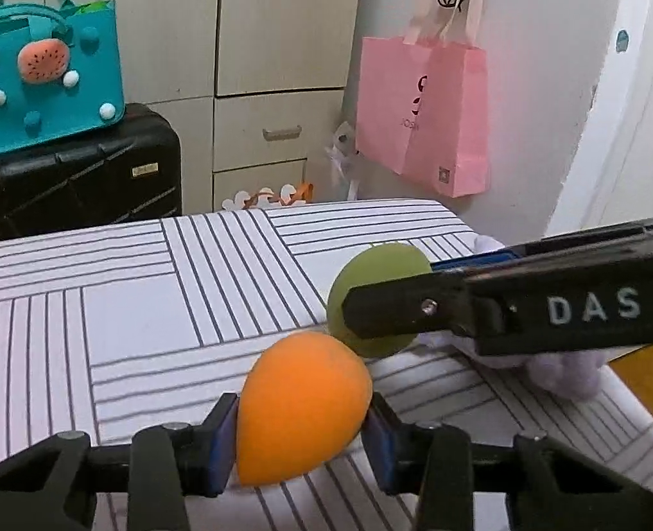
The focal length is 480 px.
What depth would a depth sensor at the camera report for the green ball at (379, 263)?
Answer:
175 millimetres from the camera.
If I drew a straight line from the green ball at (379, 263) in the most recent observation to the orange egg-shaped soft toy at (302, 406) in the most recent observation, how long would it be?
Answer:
roughly 69 millimetres
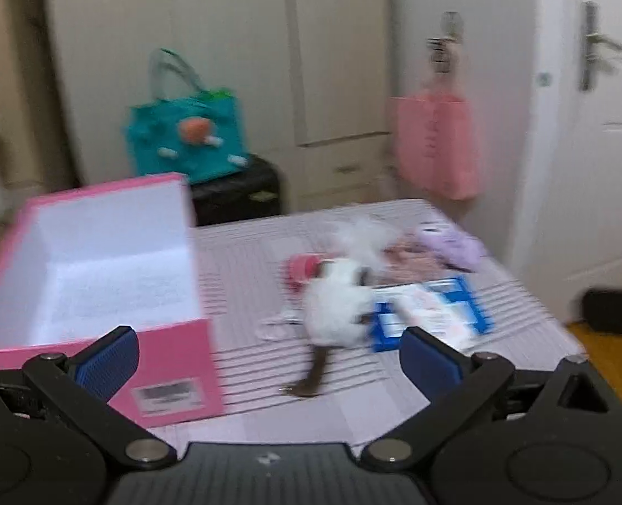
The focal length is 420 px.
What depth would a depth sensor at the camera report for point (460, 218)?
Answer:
1136 millimetres from the camera.
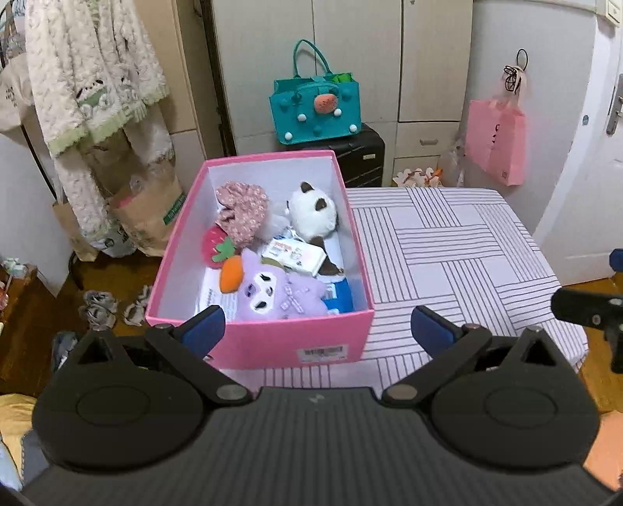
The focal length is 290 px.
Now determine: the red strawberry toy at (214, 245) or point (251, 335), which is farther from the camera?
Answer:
My answer is the red strawberry toy at (214, 245).
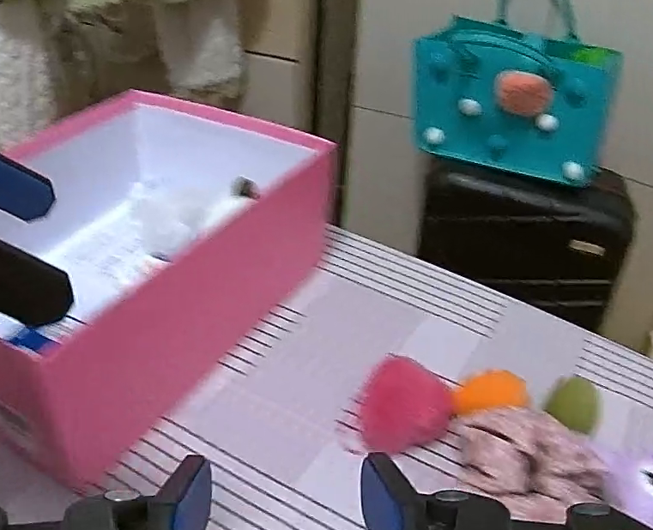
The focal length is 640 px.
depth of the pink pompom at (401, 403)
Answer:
357 millimetres or so.
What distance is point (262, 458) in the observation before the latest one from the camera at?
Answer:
The depth is 36 millimetres.
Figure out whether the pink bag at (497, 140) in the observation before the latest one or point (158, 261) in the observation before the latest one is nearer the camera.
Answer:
The pink bag at (497, 140) in the observation before the latest one sits closer.
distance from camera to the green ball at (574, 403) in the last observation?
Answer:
363 millimetres.
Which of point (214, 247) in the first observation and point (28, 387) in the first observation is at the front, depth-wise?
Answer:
Point (28, 387) in the first observation is closer.
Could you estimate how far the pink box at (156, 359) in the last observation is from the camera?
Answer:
Around 344 millimetres.
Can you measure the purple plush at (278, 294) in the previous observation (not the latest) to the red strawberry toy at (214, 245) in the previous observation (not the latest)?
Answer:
Close to 135 millimetres.
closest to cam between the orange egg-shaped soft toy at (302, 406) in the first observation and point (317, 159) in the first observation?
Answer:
That would be the orange egg-shaped soft toy at (302, 406) in the first observation.
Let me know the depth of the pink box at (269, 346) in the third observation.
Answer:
About 248 millimetres from the camera.
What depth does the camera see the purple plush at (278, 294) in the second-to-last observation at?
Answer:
The camera is 302 millimetres from the purple plush at (278, 294) in the second-to-last observation.
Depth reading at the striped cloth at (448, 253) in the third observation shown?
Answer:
406 millimetres.
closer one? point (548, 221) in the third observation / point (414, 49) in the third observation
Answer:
Pretty sure it's point (548, 221) in the third observation.
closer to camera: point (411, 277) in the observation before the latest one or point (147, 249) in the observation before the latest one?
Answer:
Point (411, 277) in the observation before the latest one is in front.
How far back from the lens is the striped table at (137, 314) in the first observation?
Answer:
Close to 224 millimetres.
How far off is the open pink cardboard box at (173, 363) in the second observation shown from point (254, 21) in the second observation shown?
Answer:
Roughly 1067 millimetres.
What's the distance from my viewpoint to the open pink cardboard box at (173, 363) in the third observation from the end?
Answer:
Maybe 261 millimetres.
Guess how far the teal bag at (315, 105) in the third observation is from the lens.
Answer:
Estimated at 827 millimetres.
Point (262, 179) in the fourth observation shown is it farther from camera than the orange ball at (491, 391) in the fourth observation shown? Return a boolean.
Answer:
true
